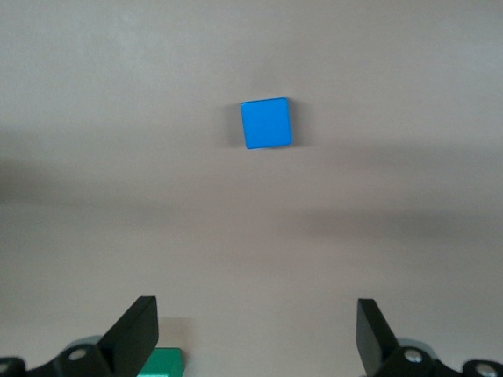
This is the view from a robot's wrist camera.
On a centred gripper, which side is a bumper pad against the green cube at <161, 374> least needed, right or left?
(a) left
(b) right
(b) right
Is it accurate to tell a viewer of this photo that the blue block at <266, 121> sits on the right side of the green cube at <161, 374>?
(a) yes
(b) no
(a) yes
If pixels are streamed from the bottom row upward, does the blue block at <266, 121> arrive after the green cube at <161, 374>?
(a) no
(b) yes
(b) yes
